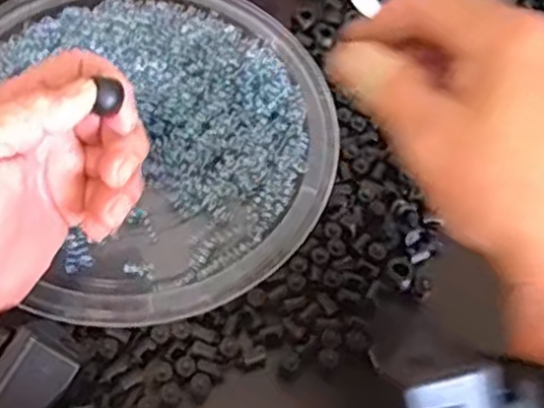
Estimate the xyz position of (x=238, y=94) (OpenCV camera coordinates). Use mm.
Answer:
(-20, -65, 430)

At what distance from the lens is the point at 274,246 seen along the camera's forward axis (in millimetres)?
392

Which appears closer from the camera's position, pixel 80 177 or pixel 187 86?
pixel 80 177

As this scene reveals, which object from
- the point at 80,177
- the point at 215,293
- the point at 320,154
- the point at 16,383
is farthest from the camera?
the point at 320,154

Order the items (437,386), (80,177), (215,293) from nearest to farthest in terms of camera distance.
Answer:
(437,386) < (80,177) < (215,293)

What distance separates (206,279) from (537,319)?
180 millimetres

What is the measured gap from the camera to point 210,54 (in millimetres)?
433

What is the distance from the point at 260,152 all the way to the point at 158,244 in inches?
3.17

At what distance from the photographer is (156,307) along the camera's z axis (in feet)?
1.213

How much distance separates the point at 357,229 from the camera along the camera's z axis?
1.328ft

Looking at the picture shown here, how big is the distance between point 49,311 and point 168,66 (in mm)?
156

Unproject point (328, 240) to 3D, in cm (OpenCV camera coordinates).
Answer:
(3.1, 2.0, 39.9)

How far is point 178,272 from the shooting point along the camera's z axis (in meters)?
0.383

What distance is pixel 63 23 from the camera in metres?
0.432

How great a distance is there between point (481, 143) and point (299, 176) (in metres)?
0.172

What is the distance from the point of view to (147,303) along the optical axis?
0.371 meters

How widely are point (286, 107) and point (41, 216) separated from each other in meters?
0.169

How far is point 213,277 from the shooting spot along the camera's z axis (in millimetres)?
382

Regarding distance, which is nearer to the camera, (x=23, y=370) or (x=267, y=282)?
(x=23, y=370)

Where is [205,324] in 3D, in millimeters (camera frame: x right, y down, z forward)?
(-34, 61, 368)

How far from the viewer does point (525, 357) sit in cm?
25.5

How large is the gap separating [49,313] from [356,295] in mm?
156

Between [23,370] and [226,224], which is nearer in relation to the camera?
[23,370]
